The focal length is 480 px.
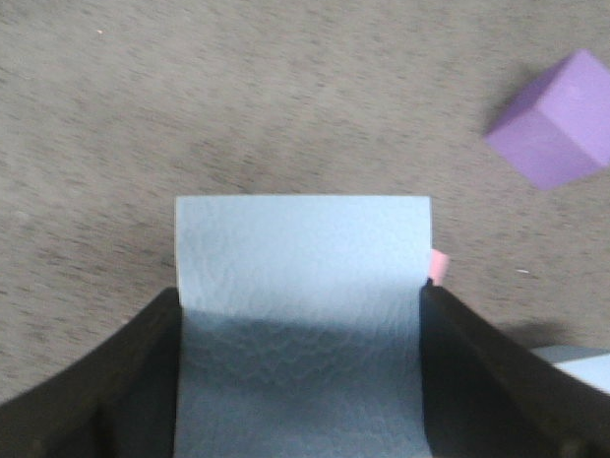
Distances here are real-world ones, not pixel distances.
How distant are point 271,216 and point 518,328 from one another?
28.3 centimetres

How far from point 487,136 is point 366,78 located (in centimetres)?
9.8

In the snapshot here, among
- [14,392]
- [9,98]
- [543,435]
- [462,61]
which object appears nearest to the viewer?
[543,435]

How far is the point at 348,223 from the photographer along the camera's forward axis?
0.11 metres

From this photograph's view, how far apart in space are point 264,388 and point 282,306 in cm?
1.8

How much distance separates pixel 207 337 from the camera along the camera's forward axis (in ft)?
0.35

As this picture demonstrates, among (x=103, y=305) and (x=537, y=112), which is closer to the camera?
(x=103, y=305)

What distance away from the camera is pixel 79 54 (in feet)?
1.00

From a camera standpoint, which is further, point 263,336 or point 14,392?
point 14,392

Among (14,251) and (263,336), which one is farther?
(14,251)

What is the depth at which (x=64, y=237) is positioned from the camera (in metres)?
0.28

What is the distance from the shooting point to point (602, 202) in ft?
1.21

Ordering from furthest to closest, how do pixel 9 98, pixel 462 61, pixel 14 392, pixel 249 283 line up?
pixel 462 61
pixel 9 98
pixel 14 392
pixel 249 283

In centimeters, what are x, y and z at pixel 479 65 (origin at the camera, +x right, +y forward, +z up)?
(13.4, 36.8, 12.5)

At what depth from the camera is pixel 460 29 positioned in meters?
0.37

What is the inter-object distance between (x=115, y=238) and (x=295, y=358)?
0.700 feet

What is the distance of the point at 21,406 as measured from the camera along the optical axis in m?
0.07

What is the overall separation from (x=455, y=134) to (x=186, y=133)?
19.2 centimetres

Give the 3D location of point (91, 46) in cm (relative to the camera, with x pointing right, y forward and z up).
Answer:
(-13.7, 30.7, 11.7)

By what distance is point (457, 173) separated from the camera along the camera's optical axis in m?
0.35

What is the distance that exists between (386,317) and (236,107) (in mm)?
241

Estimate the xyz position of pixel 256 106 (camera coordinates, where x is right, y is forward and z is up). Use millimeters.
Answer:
(-33, 324, 83)

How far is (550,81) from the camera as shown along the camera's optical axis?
0.32 metres
